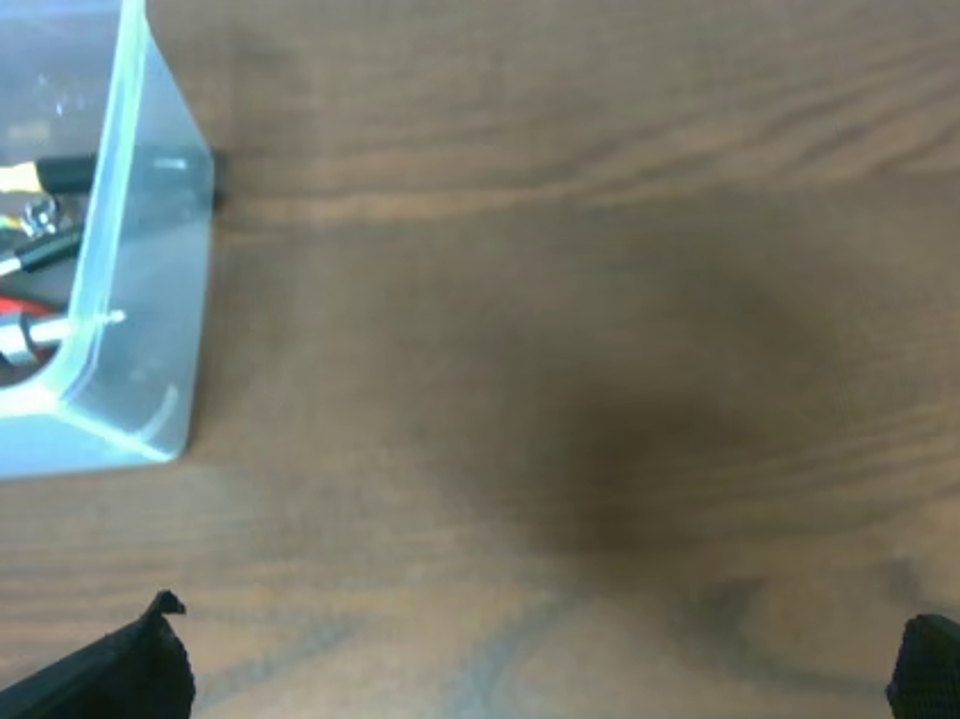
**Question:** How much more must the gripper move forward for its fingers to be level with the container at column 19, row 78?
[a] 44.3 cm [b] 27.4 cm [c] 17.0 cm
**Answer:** [b]

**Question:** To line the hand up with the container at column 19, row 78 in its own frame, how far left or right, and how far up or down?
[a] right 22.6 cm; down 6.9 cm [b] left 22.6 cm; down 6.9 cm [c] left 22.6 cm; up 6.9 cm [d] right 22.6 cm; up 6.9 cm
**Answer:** [c]

